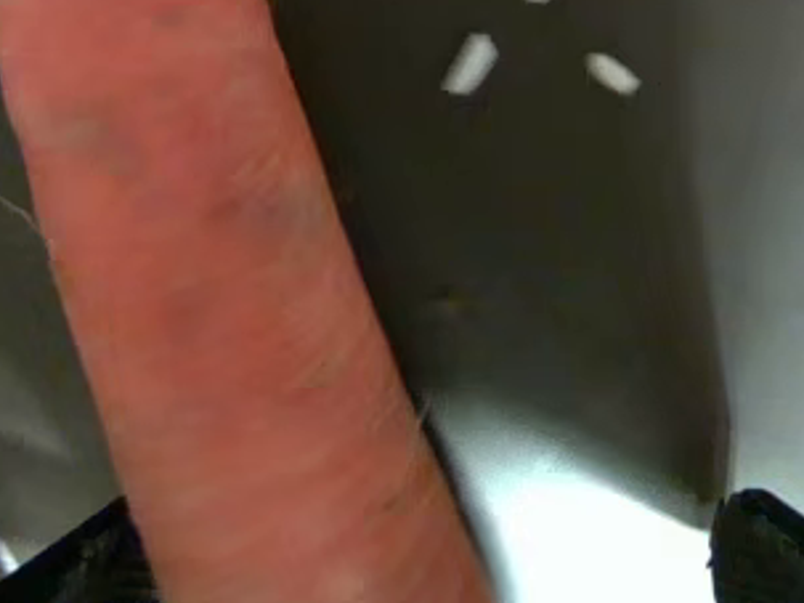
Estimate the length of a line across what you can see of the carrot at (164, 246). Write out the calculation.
Actual size ~ 2.3 cm
Endpoints: (59, 286), (325, 187)
Size in pixels = sqrt((325 - 59)**2 + (286 - 187)**2) = 284 px
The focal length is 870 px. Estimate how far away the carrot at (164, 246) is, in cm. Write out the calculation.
Distance from the camera = focal length * actual size / size in pixels = 870 * 2.3 / 284 = 7.0 cm
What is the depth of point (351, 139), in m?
0.081
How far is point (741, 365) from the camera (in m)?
0.092
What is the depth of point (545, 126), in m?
0.081
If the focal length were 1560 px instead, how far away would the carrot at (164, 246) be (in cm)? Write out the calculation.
Distance from the camera = focal length * actual size / size in pixels = 1560 * 2.3 / 284 = 12.6 cm
